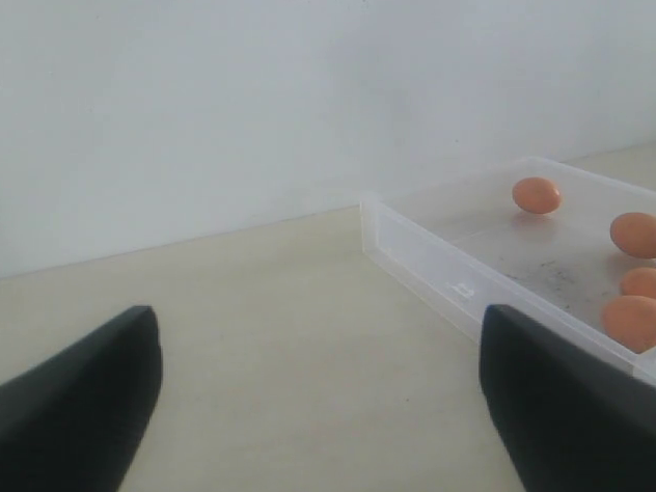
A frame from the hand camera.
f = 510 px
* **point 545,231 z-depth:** 58 cm.
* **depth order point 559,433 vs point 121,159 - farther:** Point 121,159.
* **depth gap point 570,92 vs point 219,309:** 19 cm.
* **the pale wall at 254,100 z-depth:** 60 cm.
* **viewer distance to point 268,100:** 60 cm.
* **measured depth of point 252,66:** 58 cm.
